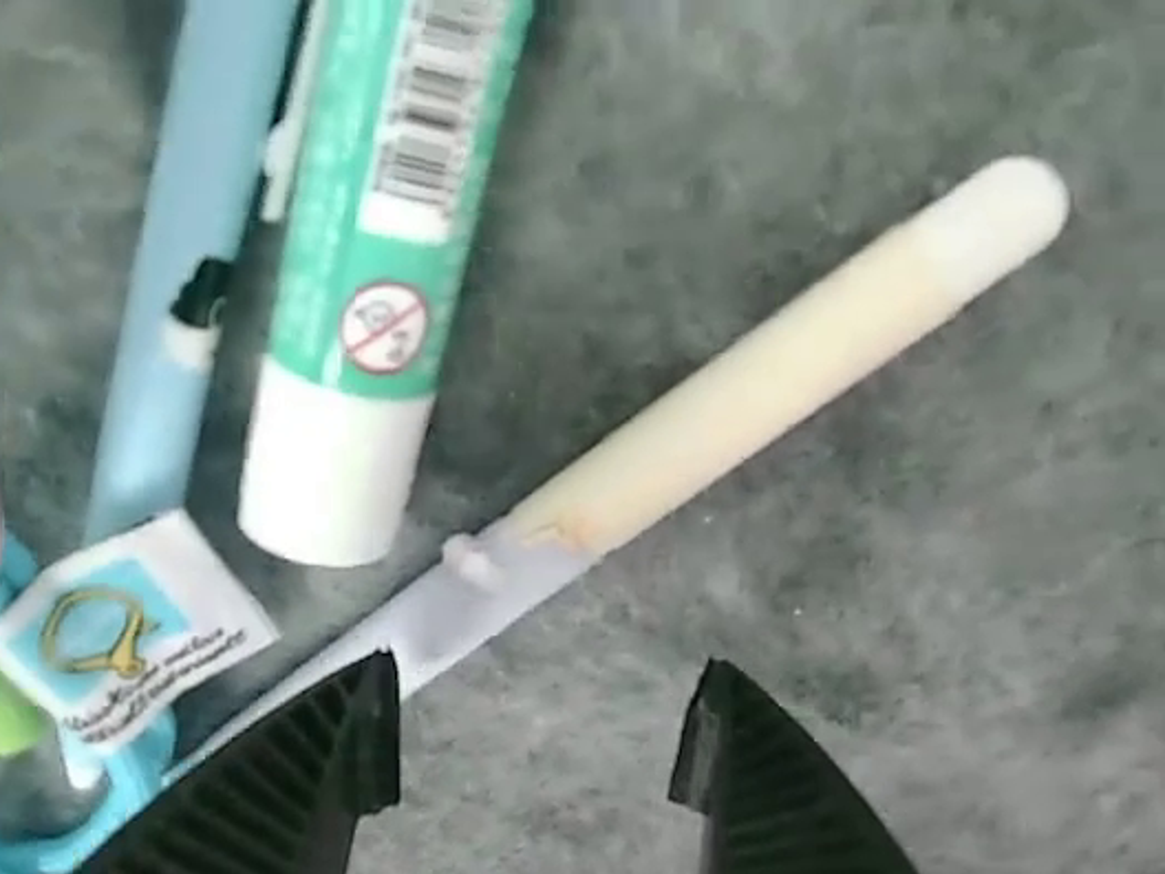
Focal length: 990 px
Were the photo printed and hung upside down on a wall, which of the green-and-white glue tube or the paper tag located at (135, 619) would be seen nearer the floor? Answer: the green-and-white glue tube
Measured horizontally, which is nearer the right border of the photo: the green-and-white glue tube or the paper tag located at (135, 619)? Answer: the green-and-white glue tube
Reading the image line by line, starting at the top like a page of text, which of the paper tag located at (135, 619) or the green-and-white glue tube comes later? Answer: the paper tag
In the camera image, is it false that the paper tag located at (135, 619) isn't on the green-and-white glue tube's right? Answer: no
